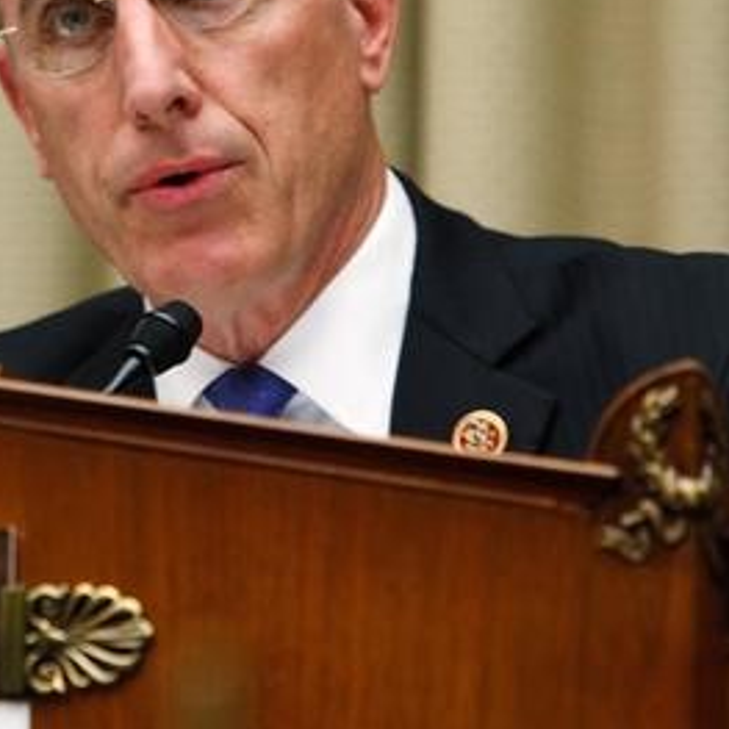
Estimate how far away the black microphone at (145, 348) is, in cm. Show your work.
Edges: (179, 301), (118, 394)
True size parallel to the image plane: about 6.8 cm
Size in pixels = sqrt((179 - 118)^2 + (394 - 301)^2) = 111 px
Focal length: about 6320 px
Distance = focal length * true size / size in pixels = 6320 * 6.8 / 111 = 387.2 cm
